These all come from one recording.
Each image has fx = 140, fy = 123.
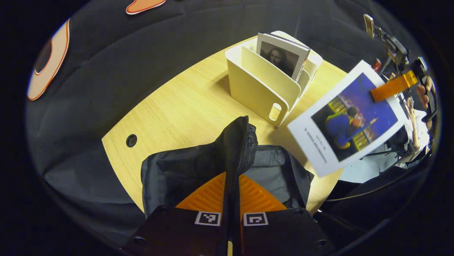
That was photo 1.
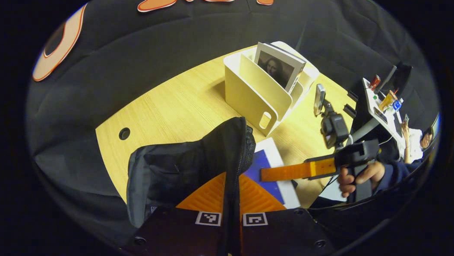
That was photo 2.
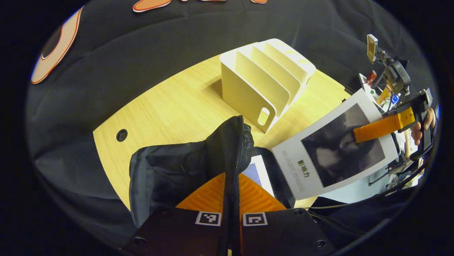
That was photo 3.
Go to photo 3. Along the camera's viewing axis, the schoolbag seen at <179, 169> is 31 cm out.
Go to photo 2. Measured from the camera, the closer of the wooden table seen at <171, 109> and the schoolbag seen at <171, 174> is the schoolbag.
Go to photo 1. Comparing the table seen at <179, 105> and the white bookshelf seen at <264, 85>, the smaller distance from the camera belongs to the white bookshelf.
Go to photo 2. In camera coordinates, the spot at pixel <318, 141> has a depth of 44 cm.
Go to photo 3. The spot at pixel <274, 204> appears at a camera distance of 8 cm.
